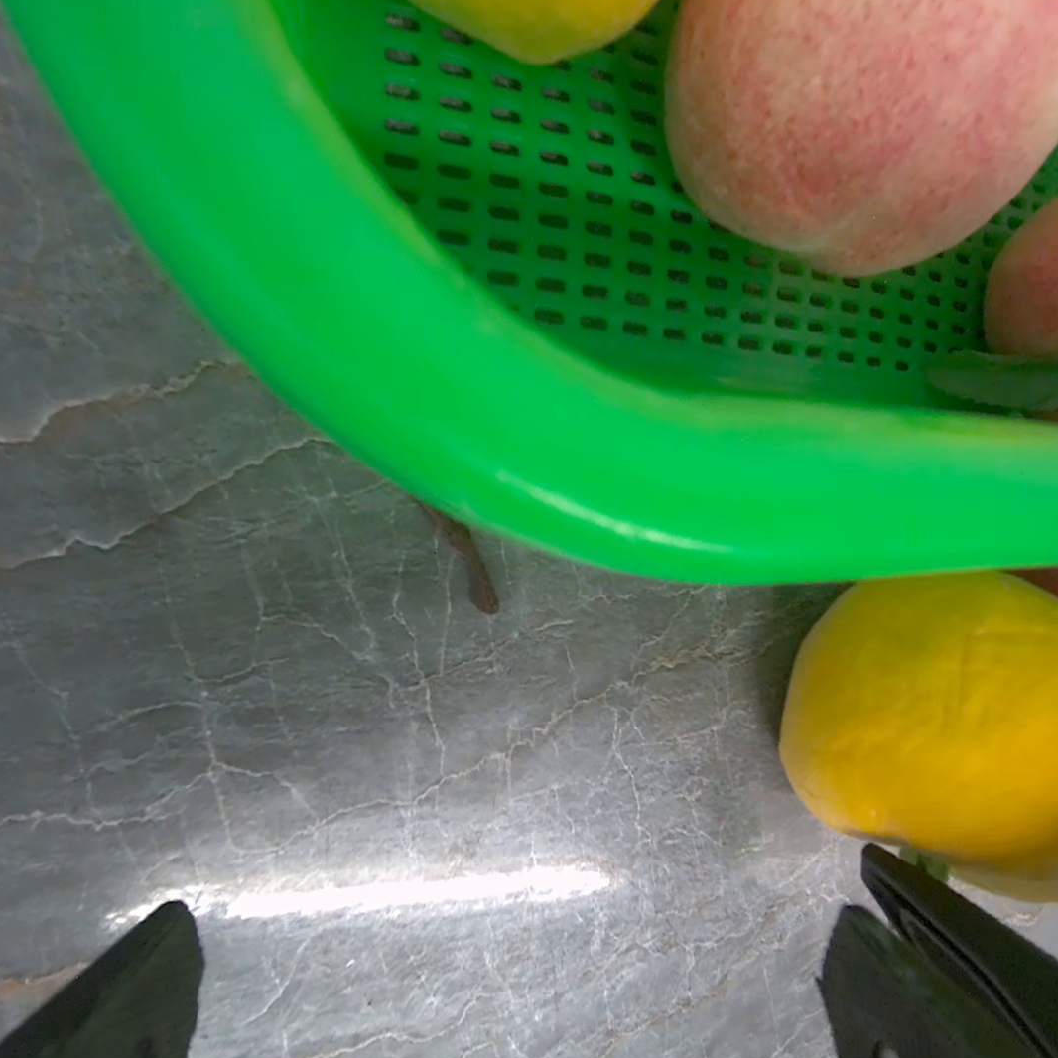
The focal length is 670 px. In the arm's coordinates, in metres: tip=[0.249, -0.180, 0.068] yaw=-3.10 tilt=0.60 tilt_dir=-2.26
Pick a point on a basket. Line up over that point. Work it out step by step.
Basket: at (378, 200)
Going straight down, the gripper lands at: (393, 800)
Gap right in the image ≈ -0.026 m
Gap up in the image ≈ 0.077 m
Image right, in the arm's axes = (cos(yaw), sin(yaw)) = (cos(-3.10), sin(-3.10)) = (-0.999, -0.042)
Image up, in the arm's axes = (-sin(yaw), cos(yaw)) = (0.042, -0.999)
Move = gap right · image right + gap up · image up = -0.026 · (-0.999, -0.042) + 0.077 · (0.042, -0.999) = (0.029, -0.076) m
New position = tip + move = (0.249, -0.180) + (0.029, -0.076) = (0.278, -0.256) m
Length of the move = √(0.029² + (-0.076)²) = 0.081 m
Already lined up (within 0.02 m)? 0.081 ≥ 0.02, so no
